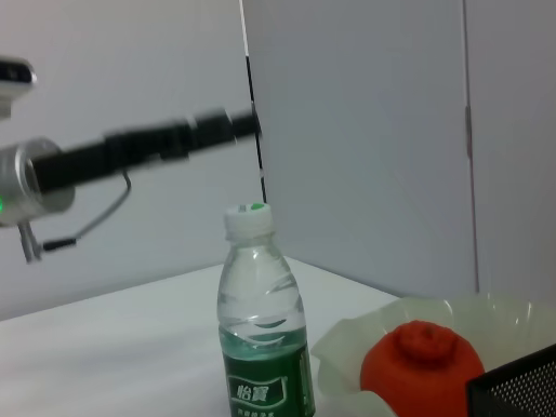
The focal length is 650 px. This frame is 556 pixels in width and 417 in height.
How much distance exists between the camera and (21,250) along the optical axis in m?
0.842

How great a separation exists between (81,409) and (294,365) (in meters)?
0.232

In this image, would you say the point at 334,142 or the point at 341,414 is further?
the point at 334,142

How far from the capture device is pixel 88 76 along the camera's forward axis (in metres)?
0.848

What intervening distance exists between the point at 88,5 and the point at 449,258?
543mm

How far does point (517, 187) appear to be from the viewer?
1.894 ft

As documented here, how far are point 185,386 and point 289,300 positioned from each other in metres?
0.202

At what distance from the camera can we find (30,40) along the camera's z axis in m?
0.811

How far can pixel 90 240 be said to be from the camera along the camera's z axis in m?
0.878

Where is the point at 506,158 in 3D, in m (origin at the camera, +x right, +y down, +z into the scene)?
(0.199, -0.044, 0.582)

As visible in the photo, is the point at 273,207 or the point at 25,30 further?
the point at 273,207

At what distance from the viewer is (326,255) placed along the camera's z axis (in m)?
0.870

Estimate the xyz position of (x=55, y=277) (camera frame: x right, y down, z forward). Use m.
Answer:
(-0.295, 0.091, 0.865)

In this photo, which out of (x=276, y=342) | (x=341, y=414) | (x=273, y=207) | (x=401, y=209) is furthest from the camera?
(x=273, y=207)

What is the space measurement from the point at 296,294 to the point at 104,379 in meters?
0.267

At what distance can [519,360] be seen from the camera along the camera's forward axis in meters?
0.335

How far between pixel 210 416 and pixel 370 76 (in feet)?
1.308

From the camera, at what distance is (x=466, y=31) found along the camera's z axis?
23.31 inches

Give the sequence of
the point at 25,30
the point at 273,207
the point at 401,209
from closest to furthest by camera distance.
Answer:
the point at 401,209, the point at 25,30, the point at 273,207

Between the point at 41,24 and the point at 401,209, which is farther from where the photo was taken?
the point at 41,24

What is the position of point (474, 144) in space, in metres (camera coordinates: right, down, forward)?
(0.180, -0.059, 0.610)

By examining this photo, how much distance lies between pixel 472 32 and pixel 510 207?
157 mm

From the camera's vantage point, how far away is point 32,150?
0.441m
